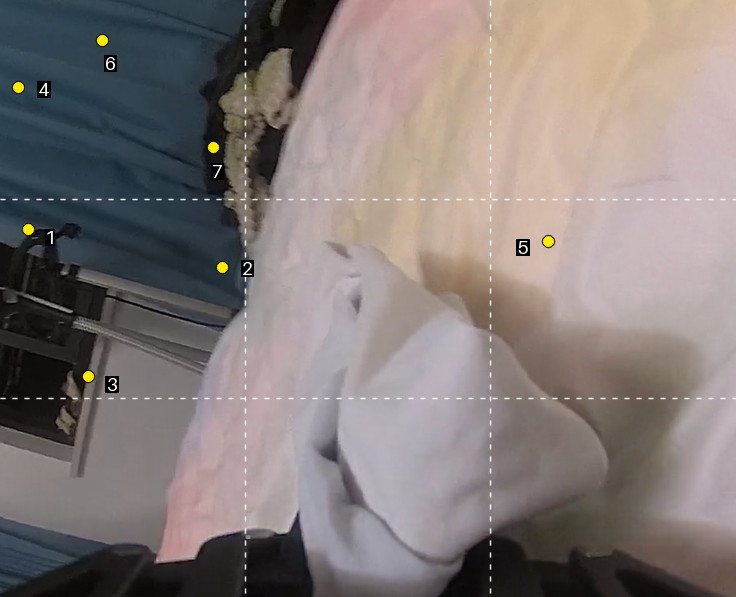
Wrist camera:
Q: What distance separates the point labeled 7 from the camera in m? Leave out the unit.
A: 1.55
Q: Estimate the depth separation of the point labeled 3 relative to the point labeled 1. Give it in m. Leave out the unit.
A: 0.31
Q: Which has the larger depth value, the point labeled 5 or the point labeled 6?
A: point labeled 6
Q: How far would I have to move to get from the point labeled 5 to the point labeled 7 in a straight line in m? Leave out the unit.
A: 1.49
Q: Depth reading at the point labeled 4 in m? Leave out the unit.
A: 1.37
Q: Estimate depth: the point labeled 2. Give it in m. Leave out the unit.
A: 1.62
